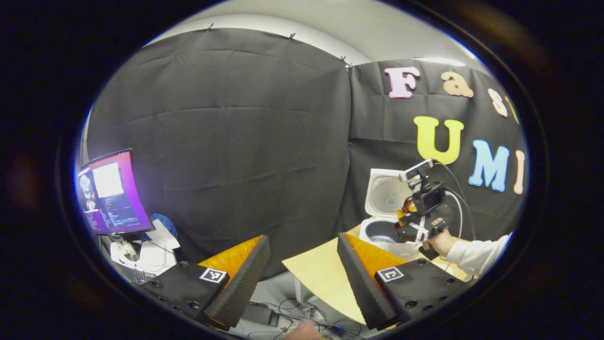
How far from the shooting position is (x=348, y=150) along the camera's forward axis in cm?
121.1

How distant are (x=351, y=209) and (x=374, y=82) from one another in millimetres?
1282

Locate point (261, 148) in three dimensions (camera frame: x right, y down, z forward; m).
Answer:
(-0.213, -0.141, 0.759)

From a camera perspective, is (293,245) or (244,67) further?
(293,245)

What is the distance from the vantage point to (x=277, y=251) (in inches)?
36.86

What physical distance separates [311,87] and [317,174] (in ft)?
2.297

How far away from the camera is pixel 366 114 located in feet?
3.479

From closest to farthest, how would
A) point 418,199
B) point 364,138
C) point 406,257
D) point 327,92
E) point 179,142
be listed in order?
point 418,199 < point 406,257 < point 179,142 < point 327,92 < point 364,138

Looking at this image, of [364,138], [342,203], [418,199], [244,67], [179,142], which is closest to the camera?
[418,199]

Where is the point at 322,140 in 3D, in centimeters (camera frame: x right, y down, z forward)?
(14.4, -24.6, 101.7)

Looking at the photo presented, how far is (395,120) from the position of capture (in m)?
0.870

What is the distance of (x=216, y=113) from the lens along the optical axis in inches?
22.73

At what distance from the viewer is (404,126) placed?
824mm

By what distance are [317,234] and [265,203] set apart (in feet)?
1.983

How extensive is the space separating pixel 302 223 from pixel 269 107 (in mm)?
886

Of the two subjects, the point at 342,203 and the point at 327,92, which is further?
the point at 342,203

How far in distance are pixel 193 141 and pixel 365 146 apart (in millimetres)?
1136

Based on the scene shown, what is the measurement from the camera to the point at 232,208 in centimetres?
70.8

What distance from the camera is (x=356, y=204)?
1199mm

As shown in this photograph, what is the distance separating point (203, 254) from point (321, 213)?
0.918 m

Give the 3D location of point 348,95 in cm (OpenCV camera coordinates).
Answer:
(41.3, -76.8, 112.6)

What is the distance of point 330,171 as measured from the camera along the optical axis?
1.100 m

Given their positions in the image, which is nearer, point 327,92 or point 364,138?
point 327,92
